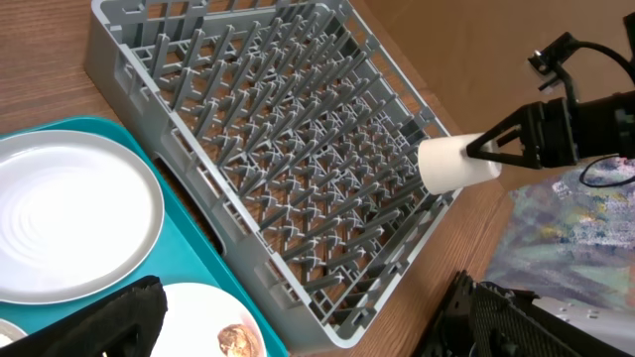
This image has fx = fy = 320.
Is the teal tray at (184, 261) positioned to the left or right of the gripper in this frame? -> Left
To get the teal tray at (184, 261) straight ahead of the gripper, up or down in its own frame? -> Down
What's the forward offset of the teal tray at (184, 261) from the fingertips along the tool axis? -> 0.232 meters
